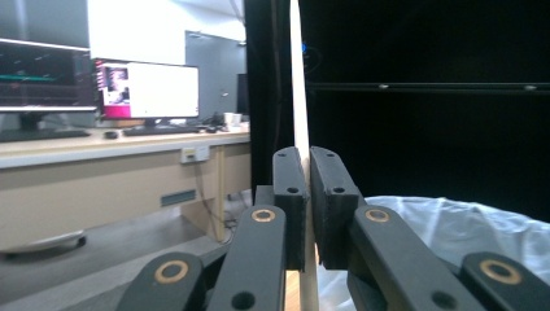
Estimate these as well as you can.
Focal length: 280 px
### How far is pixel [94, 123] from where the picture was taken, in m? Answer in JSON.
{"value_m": 1.708}

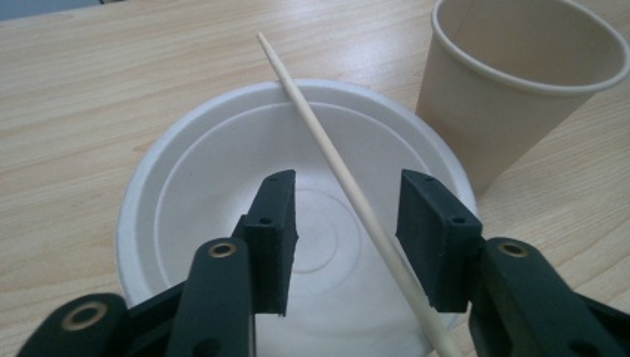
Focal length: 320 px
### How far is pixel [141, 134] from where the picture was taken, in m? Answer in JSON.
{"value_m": 0.198}

